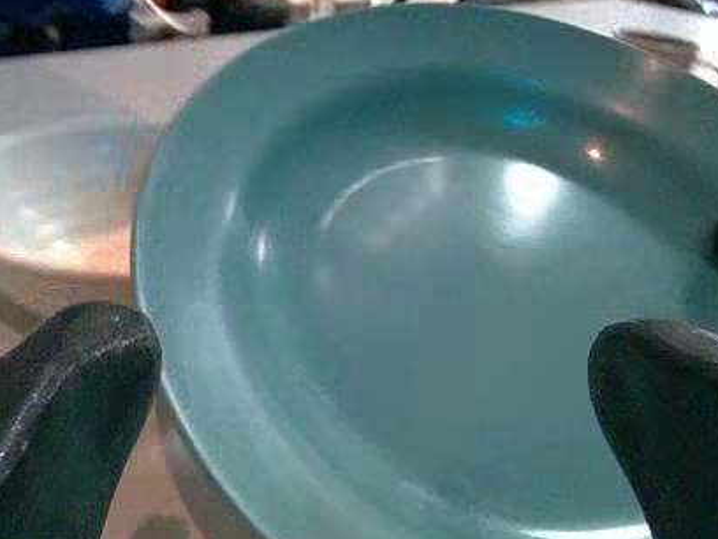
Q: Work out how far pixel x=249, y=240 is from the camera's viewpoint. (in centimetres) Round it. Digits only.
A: 18
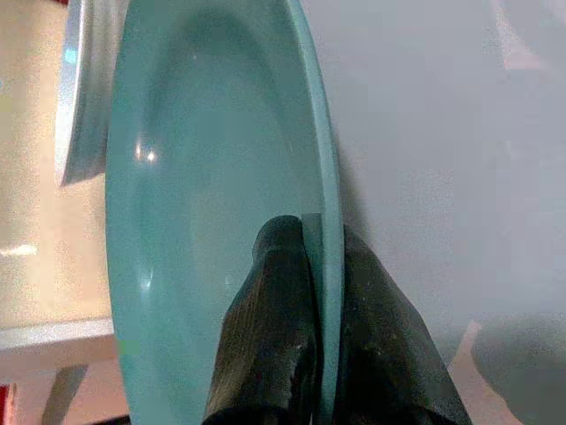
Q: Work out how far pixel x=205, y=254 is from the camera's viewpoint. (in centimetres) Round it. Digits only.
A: 16
